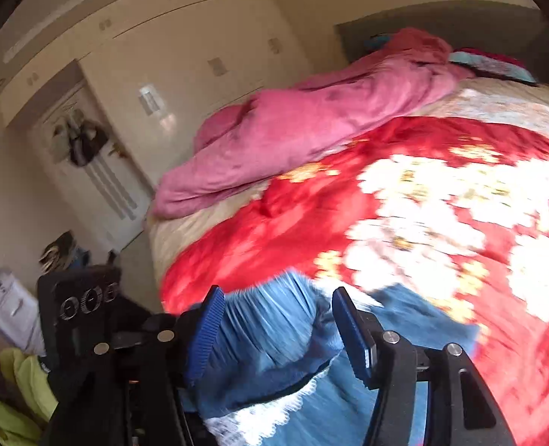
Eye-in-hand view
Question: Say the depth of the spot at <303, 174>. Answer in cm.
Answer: 48.5 cm.

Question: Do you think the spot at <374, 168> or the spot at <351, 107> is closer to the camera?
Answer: The spot at <374, 168>.

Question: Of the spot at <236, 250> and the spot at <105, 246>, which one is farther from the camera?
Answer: The spot at <105, 246>.

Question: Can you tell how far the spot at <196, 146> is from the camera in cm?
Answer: 111.3 cm.

